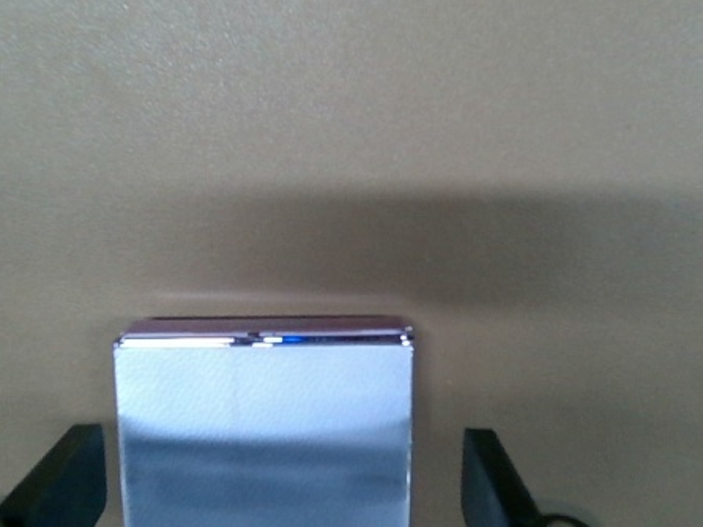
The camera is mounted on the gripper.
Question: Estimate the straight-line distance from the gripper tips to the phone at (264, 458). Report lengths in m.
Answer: Around 0.013 meters to the phone at (264, 458).

